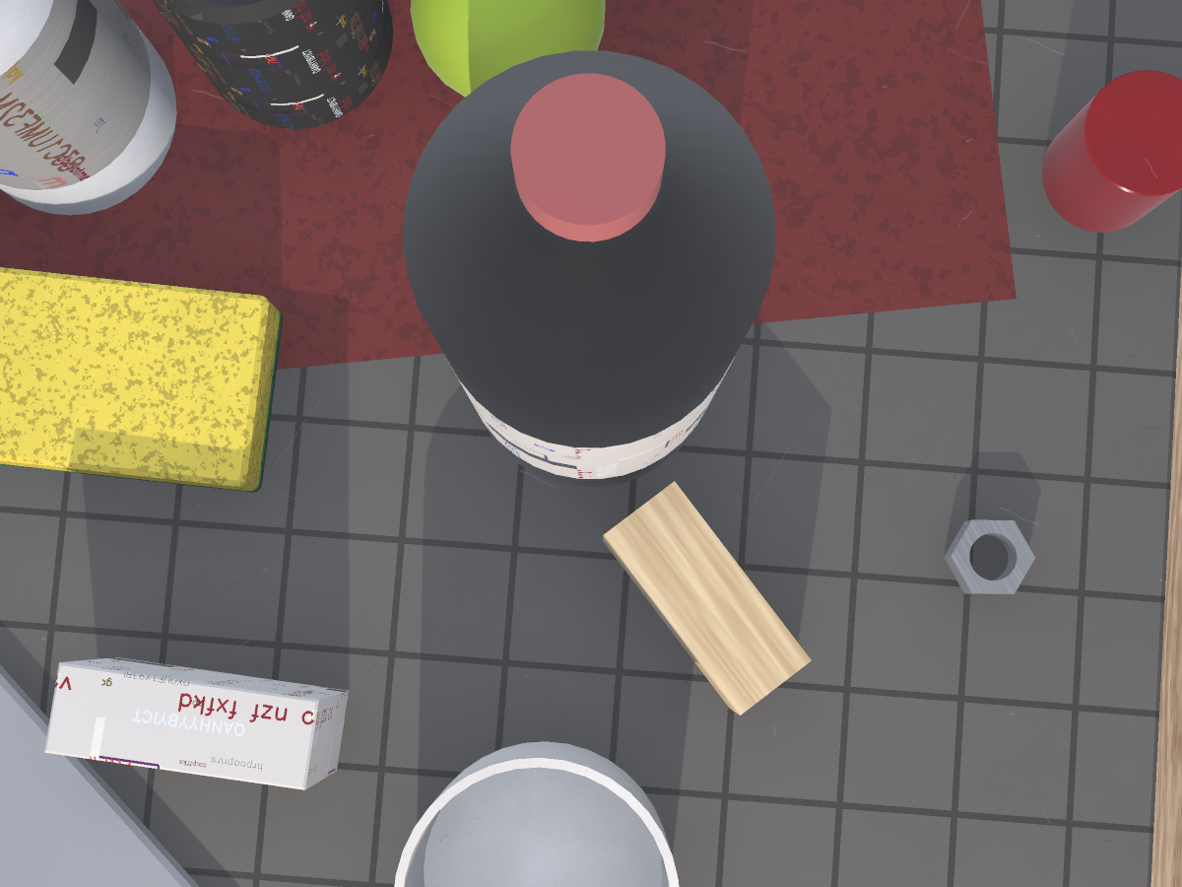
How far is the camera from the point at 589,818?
2.131 ft

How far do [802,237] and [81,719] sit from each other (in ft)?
0.986

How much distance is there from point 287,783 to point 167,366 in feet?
0.498

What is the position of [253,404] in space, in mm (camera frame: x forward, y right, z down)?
(636, -116, -13)

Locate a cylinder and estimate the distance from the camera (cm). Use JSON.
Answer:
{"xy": [1118, 153], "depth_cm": 61.4}

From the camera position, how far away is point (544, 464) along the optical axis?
59.8cm

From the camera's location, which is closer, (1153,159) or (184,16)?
(184,16)

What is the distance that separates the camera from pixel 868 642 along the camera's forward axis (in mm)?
659

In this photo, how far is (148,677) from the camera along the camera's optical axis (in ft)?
1.923

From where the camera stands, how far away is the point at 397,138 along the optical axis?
2.218ft

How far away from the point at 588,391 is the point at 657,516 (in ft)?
0.646

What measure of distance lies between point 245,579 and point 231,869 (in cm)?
10.2

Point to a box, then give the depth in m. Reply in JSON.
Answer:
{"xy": [197, 721], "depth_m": 0.585}

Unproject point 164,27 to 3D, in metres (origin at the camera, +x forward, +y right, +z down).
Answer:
(0.680, -0.157, -0.153)

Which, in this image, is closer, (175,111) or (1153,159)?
(1153,159)

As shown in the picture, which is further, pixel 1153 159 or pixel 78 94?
pixel 1153 159

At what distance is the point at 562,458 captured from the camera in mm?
554

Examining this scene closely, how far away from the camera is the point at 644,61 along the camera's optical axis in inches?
17.22

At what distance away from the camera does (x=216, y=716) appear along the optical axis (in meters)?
0.585
